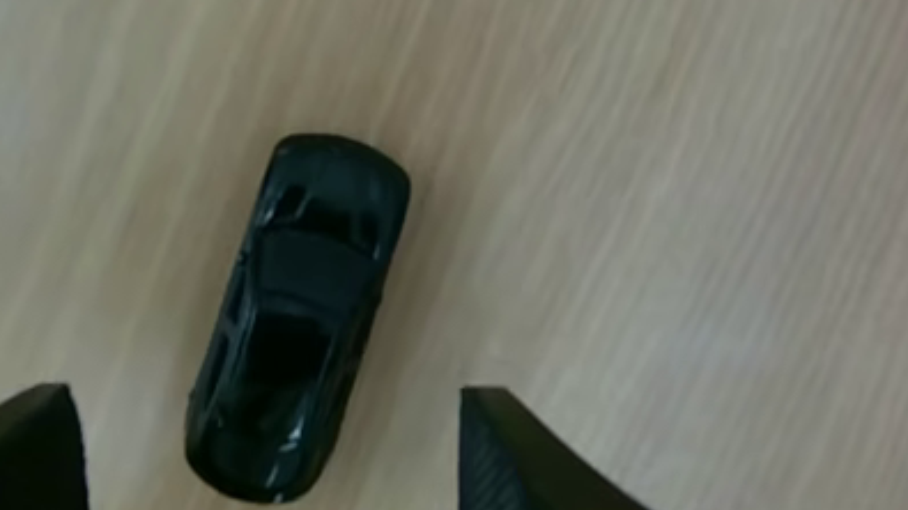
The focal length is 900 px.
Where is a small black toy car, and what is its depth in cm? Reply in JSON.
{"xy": [276, 380], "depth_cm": 15.8}
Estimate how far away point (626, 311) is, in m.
0.180
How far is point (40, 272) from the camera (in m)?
0.176
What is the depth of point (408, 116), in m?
0.176
